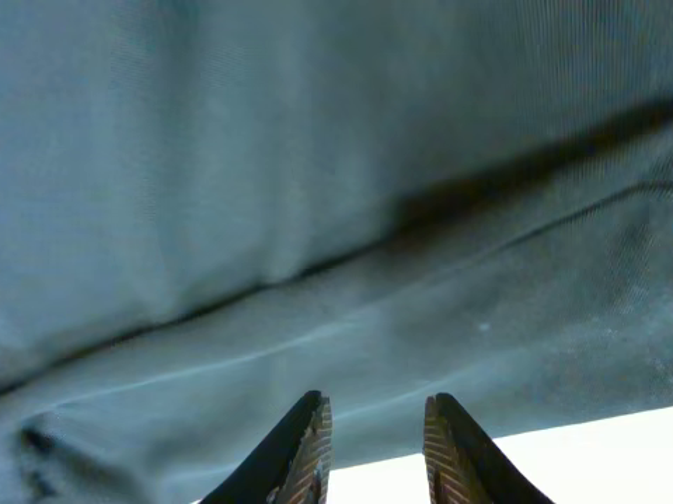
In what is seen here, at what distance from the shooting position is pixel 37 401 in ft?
0.83

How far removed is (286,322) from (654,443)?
15.9 cm

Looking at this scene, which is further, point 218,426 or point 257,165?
point 218,426

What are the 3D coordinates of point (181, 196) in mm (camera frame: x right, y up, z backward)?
(-53, 19, -162)

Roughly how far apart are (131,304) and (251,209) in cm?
7.9

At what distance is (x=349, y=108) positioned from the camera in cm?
13.1

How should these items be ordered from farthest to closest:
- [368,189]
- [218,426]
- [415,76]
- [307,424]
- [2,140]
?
1. [218,426]
2. [2,140]
3. [368,189]
4. [415,76]
5. [307,424]

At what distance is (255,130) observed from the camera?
14.2 cm

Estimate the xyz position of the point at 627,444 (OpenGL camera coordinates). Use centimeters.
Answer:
(12.2, -8.1, -17.9)

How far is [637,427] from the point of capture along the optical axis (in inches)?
6.83

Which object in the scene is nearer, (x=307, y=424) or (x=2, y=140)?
(x=307, y=424)

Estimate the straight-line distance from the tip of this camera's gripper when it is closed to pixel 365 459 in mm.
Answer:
147

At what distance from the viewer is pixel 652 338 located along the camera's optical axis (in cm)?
14.9

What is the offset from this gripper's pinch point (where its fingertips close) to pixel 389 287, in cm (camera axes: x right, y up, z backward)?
(1.1, 2.2, -6.7)

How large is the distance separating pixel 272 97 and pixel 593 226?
10.4 centimetres

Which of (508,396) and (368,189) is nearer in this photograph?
(368,189)

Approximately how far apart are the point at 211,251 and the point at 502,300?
4.21 inches

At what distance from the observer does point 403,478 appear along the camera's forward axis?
0.744 ft

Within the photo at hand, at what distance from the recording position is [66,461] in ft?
0.94

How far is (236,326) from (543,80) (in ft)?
0.47

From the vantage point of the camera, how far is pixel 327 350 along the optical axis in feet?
0.62

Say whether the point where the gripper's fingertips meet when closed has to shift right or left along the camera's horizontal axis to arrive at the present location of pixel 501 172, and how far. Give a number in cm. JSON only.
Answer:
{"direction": "right", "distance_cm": 4.1}

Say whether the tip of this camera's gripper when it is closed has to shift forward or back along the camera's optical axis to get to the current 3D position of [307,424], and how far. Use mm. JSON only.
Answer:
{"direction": "back", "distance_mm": 17}

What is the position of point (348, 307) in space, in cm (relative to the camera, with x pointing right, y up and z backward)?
(0.5, -2.1, -17.1)

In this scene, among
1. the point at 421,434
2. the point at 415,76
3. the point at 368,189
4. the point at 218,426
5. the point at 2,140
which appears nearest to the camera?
the point at 415,76

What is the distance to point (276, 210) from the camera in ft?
0.51

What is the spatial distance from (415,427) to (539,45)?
0.532 ft
